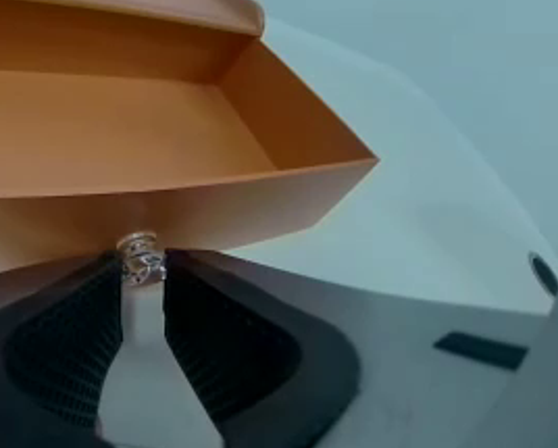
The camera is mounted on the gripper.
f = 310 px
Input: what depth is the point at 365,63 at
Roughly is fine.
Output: 63 centimetres
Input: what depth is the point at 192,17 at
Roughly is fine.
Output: 16 centimetres
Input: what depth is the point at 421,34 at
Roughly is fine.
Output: 71 centimetres
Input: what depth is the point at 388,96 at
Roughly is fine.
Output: 54 centimetres
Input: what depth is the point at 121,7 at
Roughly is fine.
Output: 13 centimetres
